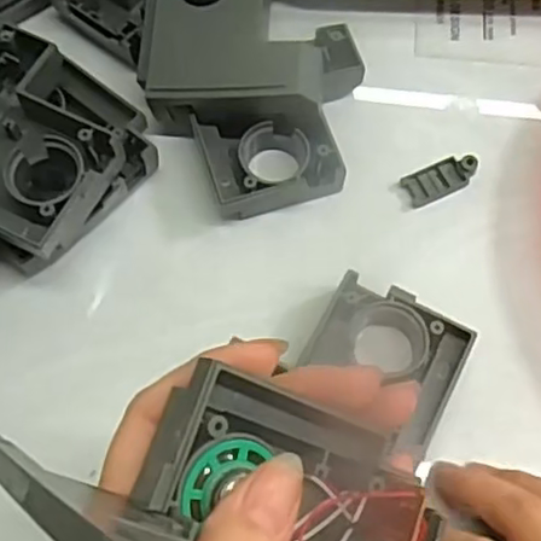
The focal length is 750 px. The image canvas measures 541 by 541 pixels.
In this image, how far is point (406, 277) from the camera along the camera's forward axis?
12.71 inches

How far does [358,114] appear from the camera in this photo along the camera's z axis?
34.9 cm

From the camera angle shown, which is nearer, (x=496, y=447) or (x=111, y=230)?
(x=496, y=447)

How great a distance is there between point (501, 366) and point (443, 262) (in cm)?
5.0

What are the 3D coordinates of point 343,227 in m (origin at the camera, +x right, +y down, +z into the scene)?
(0.032, -0.019, 0.328)

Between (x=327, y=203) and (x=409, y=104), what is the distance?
0.220ft

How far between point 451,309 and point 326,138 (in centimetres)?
9.1

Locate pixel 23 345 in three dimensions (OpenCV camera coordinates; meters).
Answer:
(-0.099, 0.030, 0.303)

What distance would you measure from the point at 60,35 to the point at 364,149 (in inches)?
6.21

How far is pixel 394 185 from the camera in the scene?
334mm

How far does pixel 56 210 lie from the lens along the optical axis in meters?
0.28

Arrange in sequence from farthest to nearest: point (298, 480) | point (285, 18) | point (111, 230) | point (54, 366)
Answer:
point (285, 18)
point (111, 230)
point (54, 366)
point (298, 480)

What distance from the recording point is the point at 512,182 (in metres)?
0.34

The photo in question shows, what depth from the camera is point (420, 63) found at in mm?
362

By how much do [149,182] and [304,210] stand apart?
0.07 m

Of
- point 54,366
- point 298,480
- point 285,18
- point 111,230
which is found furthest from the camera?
point 285,18

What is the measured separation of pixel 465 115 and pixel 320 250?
0.10m

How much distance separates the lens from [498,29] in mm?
370

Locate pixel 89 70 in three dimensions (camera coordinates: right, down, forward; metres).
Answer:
(-0.084, -0.093, 0.343)

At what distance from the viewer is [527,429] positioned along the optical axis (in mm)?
298

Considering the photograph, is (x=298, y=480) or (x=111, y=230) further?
(x=111, y=230)

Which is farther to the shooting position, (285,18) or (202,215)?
(285,18)

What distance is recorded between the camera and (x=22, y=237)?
0.945 feet
